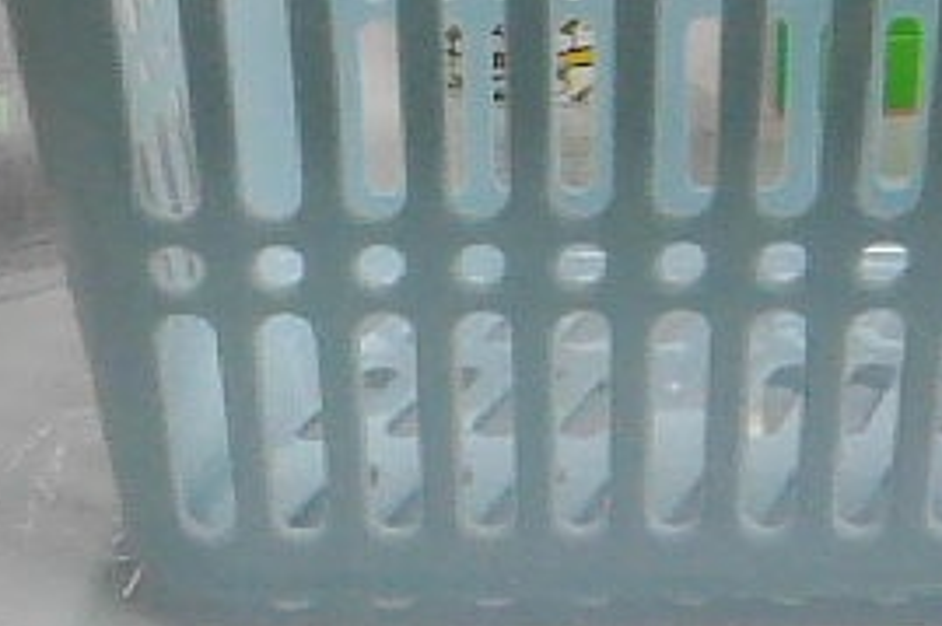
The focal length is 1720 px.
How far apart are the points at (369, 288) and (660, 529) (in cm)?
8.0
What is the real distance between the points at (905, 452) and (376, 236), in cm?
11.4
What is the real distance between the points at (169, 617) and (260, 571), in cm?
3.2
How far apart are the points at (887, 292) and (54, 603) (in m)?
0.196
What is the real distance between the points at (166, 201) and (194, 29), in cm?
3.6
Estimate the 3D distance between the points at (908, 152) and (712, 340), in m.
0.053
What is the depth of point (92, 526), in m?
0.405
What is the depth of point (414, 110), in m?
0.311
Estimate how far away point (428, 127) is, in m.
0.313
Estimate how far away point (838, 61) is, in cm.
30.6
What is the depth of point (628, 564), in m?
0.358
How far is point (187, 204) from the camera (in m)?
0.319
